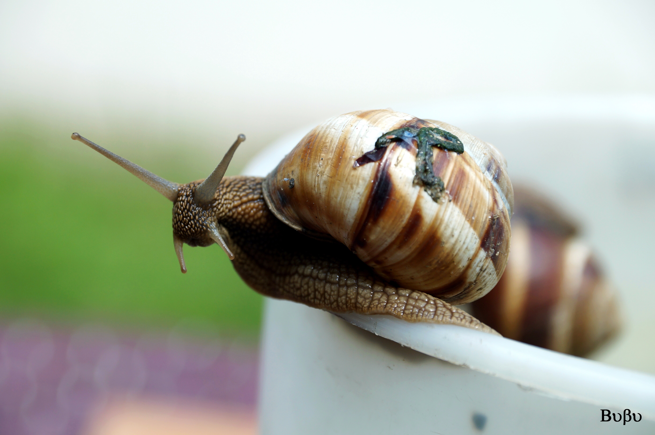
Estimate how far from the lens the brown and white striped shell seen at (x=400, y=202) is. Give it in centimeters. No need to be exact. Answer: 9cm
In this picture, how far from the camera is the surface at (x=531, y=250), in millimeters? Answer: 131mm
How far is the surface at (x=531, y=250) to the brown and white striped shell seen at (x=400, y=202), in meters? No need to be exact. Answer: 0.05m
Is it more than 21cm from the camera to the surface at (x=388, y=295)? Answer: no
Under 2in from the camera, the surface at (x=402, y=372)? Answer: no
